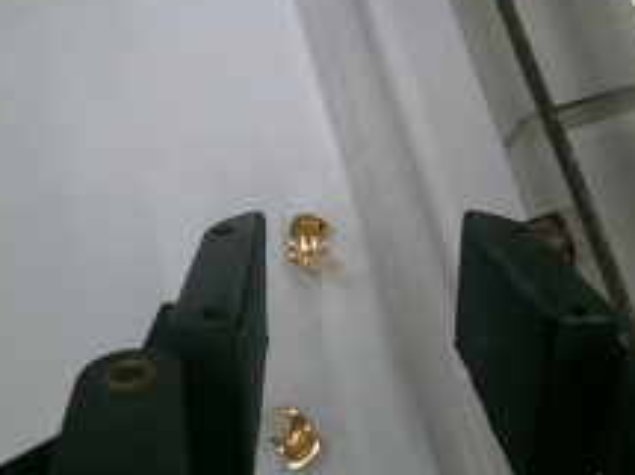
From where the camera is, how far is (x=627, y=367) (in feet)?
0.218

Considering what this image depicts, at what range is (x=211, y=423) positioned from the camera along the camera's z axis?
7.1cm

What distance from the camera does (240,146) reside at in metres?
0.168

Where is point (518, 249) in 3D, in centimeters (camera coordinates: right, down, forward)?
(2.6, 0.1, 8.3)

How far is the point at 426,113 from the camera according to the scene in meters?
0.170

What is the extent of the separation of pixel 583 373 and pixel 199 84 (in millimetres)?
131

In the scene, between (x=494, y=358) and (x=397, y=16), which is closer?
(x=494, y=358)

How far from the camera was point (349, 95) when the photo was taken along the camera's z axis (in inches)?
6.73

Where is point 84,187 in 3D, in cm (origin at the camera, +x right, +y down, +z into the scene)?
(-6.1, -1.3, 16.7)

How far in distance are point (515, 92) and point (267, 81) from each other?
0.066 m

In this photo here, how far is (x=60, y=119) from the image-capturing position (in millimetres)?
170

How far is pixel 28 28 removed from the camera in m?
0.174

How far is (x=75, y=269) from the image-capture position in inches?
6.43

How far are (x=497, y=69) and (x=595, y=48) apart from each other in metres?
0.027

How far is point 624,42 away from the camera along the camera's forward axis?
173 mm

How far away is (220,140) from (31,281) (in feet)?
0.198

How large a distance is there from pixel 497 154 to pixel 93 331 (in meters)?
0.113

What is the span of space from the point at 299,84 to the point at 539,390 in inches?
4.68

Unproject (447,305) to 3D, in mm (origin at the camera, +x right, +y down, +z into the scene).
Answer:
(32, 17, 162)

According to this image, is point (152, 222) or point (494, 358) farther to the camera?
point (152, 222)

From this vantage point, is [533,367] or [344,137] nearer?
[533,367]
